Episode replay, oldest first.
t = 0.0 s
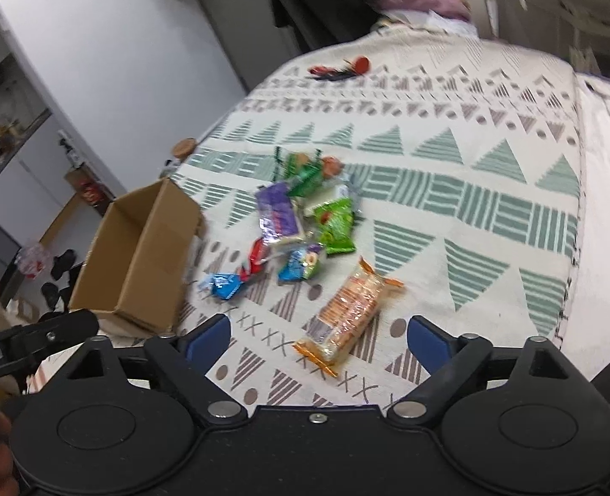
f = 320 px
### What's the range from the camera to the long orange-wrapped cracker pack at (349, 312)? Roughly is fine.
0.26 metres

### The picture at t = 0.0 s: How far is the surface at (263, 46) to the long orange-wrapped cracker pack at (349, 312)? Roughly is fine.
1.55 metres

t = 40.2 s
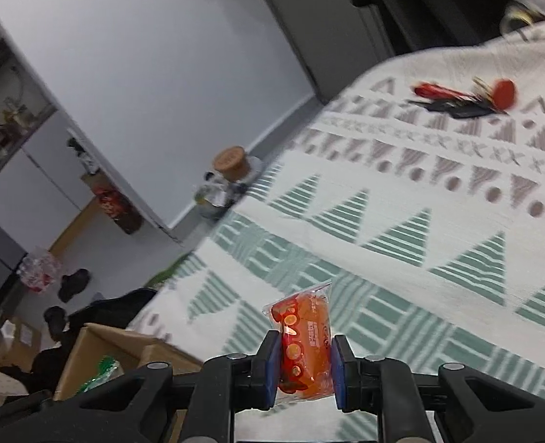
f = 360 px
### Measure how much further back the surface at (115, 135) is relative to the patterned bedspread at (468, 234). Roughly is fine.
0.91 metres

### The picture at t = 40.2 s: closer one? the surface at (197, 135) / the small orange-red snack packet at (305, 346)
the small orange-red snack packet at (305, 346)

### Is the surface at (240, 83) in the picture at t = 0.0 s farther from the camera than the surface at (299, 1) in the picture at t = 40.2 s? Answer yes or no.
yes

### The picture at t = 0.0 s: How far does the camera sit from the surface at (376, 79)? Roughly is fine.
0.54 metres

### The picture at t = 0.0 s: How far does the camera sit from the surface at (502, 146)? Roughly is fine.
0.33 metres

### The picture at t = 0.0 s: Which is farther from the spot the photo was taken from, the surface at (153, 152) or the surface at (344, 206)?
the surface at (153, 152)

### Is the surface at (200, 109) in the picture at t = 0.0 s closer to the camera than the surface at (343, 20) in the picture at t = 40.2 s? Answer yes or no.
no

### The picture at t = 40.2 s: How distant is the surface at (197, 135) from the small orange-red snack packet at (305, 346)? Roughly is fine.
1.34 metres

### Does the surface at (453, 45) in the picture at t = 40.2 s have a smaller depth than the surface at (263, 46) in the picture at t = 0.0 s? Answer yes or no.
yes

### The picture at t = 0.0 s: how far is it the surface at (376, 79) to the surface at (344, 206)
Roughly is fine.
0.36 metres

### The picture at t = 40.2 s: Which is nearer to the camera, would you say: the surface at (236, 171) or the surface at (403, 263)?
the surface at (403, 263)

